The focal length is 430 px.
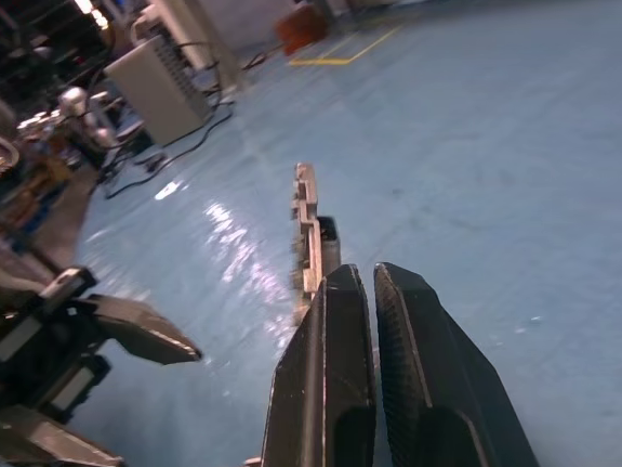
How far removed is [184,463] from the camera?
0.663 ft

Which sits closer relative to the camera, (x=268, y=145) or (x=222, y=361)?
(x=222, y=361)

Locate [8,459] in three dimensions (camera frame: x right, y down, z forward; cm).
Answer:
(-10.3, 7.7, 14.5)

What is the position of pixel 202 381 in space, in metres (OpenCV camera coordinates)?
(-0.061, 0.083, 0.240)

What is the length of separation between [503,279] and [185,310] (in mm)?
223

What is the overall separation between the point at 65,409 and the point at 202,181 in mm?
394

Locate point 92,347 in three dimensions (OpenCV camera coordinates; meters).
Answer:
(-0.098, 0.051, 0.191)

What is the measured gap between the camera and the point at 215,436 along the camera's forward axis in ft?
0.669

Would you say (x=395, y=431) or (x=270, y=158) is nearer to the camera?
(x=395, y=431)

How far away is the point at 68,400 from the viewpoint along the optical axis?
0.592ft

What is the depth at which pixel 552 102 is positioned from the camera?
0.265m

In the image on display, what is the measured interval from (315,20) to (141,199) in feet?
1.783

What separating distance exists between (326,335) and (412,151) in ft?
0.865

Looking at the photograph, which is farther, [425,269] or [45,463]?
[425,269]

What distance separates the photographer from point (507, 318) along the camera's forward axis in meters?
0.165

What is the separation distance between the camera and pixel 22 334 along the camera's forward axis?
0.173 metres

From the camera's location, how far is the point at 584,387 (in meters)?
0.133

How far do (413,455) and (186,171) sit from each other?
62.7 centimetres

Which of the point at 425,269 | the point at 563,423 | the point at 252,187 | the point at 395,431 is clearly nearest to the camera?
the point at 395,431

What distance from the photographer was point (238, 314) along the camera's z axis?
0.897 ft

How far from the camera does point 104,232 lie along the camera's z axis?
24.62 inches

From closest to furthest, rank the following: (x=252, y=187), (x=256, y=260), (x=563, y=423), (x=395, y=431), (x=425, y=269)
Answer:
(x=395, y=431) → (x=563, y=423) → (x=425, y=269) → (x=256, y=260) → (x=252, y=187)

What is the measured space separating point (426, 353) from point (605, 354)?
106mm
